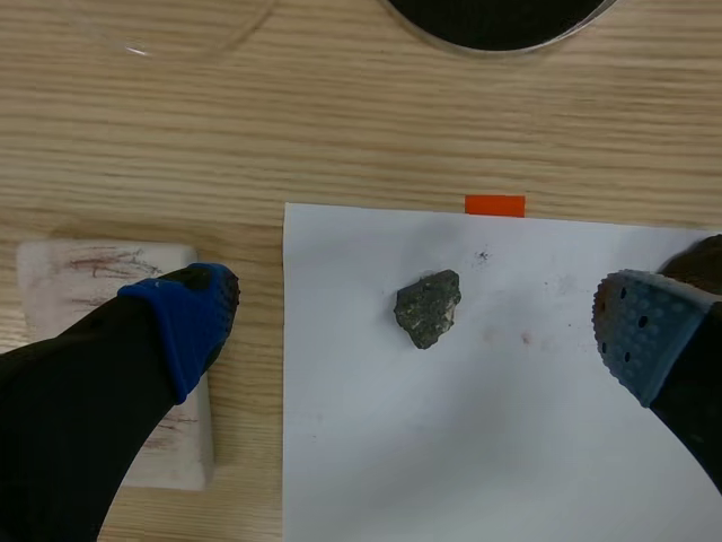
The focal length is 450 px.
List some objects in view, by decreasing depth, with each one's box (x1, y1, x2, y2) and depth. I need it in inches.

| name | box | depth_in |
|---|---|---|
| white paper sheet | [283, 204, 722, 542] | 6.9 |
| orange tape piece | [465, 195, 526, 218] | 6.0 |
| dark gray rock | [394, 270, 461, 349] | 5.7 |

